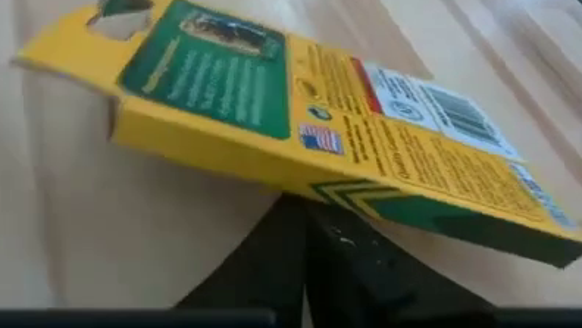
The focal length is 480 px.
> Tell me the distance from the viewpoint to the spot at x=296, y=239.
Approximately 80 mm
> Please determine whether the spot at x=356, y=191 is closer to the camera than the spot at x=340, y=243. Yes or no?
No
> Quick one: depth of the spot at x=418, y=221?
Approximately 105 mm
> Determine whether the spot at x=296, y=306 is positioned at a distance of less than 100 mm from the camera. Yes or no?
Yes
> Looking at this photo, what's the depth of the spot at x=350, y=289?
Approximately 71 mm
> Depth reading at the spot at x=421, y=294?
Approximately 63 mm
